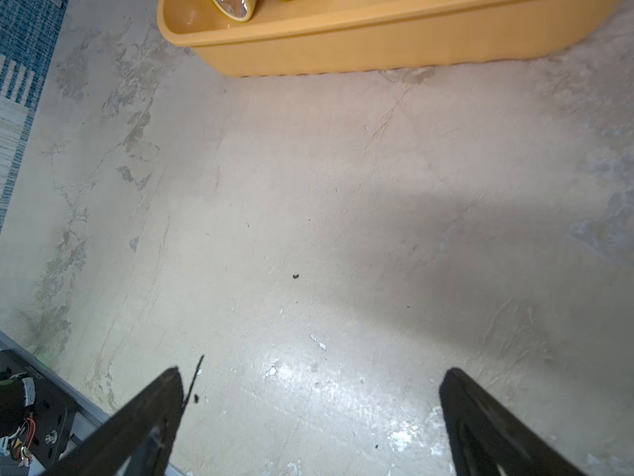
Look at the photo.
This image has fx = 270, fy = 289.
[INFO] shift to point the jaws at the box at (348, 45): 2.5 cm right and 11.7 cm up
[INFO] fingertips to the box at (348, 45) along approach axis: 17.6 cm
